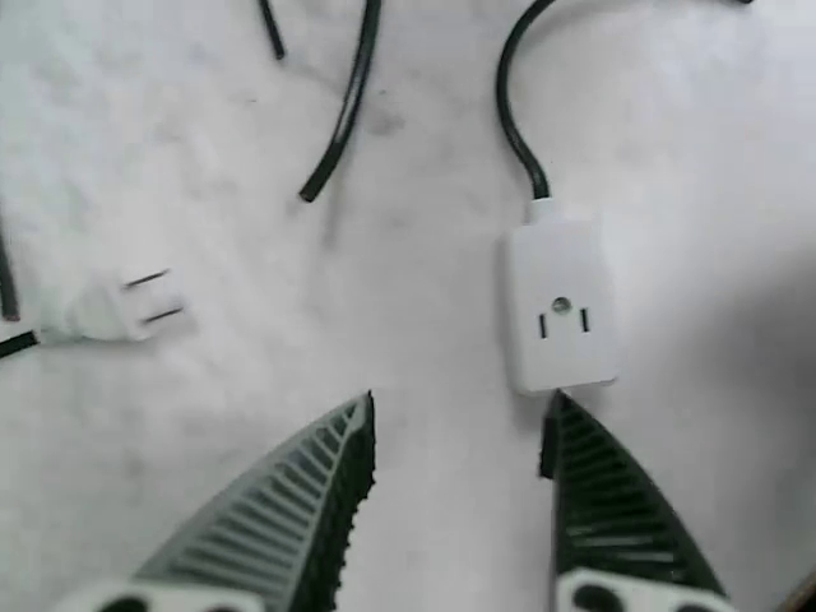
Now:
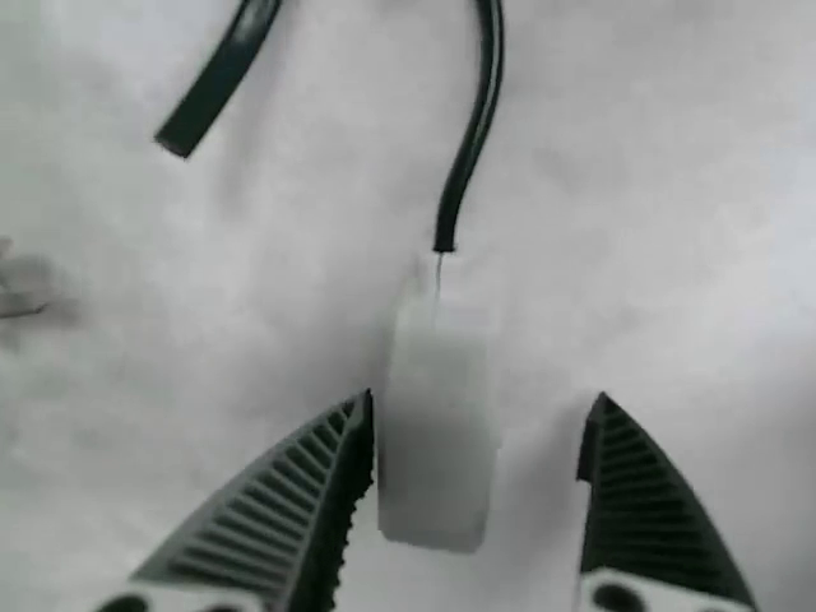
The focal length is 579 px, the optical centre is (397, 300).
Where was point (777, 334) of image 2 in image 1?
[648, 265]
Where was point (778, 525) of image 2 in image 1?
[729, 448]
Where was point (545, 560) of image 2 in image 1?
[542, 503]
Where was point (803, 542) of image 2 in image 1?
[762, 468]
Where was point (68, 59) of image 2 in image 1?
[205, 141]
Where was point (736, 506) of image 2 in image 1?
[683, 429]
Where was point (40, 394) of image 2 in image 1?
[163, 366]
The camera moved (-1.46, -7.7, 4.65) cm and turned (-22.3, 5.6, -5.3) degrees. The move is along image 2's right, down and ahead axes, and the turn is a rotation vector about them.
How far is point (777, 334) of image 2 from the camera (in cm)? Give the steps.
Match in image 1: (648, 265)
Lens distortion: small
With the camera's turn undone = (648, 265) rotated by (22.3, -5.6, 5.3) degrees = (616, 51)
Shift in y = 51 - 334 = -283 px
Pixels from centre = 51 - 300 = -249 px
Depth = (focal length * move down - pixels from centre * move ahead) / shift = (579 * (-7.7) - (-249) * 4.65) / (-283) = (-4458.3 - (-1157.85)) / (-283) = -3300.45 / (-283) = 11.7 cm
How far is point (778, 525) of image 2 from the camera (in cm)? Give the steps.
Match in image 1: (729, 448)
Lens distortion: small
With the camera's turn undone = (729, 448) rotated by (22.3, -5.6, 5.3) degrees = (645, 243)
Shift in y = 243 - 525 = -282 px
Pixels from centre = 243 - 300 = -57 px
Depth = (focal length * move down - pixels from centre * move ahead) / shift = (579 * (-7.7) - (-57) * 4.65) / (-282) = (-4458.3 - (-265.05)) / (-282) = -4193.25 / (-282) = 14.9 cm
